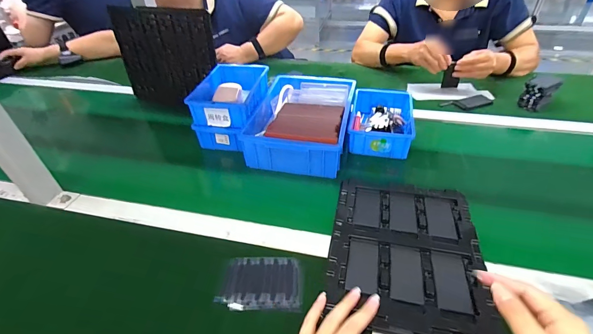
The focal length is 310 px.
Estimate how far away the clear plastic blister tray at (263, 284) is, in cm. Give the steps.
Endpoints: (213, 298), (302, 298)
Actual span ≈ 12.8 cm
Apparent span = 302 - 213 = 89 px
Distance from the camera = focal length × actual span / apparent span = 310 × 12.8 / 89 = 44.6 cm
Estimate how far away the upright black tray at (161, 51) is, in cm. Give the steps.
Endpoints: (121, 55), (215, 55)
Actual span ≈ 25.4 cm
Apparent span = 215 - 121 = 94 px
Distance from the camera = focal length × actual span / apparent span = 310 × 25.4 / 94 = 83.8 cm
